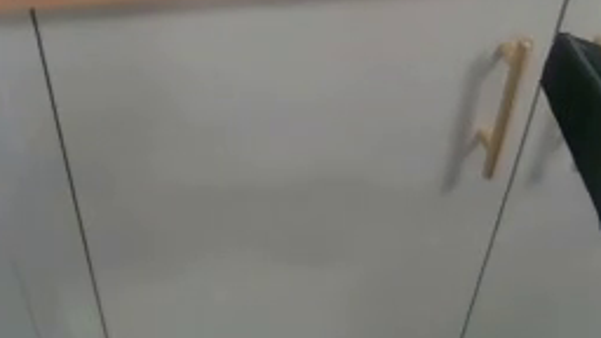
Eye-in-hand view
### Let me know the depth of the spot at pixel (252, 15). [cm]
49.4 cm

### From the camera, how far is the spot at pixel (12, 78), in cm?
49.0 cm

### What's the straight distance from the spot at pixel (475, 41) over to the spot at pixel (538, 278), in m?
0.354 m

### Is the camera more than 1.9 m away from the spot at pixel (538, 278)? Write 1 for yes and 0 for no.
0

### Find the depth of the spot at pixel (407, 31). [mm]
535 mm

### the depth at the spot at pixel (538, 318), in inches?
35.3 in

